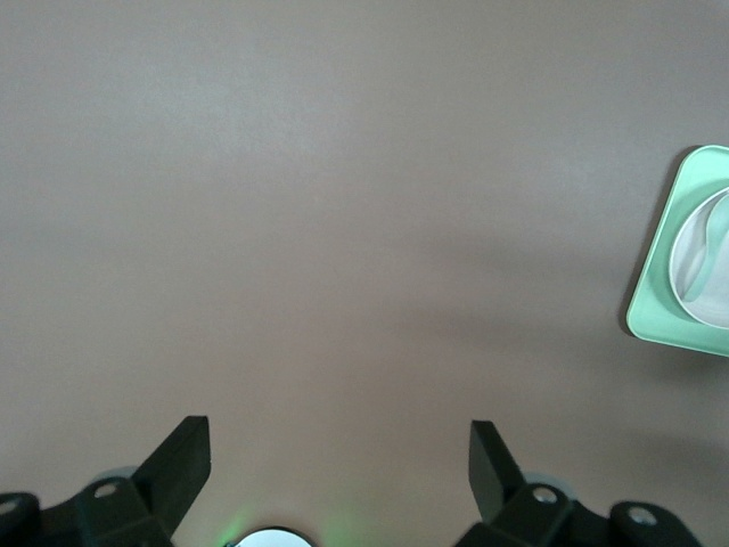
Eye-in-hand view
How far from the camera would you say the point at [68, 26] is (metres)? About 0.547 m.
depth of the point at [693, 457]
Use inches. About 25.5 in.
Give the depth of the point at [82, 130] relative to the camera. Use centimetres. About 57.1 cm.
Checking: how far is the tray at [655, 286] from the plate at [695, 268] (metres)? About 0.052 m.
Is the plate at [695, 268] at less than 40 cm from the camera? Nope.
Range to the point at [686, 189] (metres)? About 0.566 m.
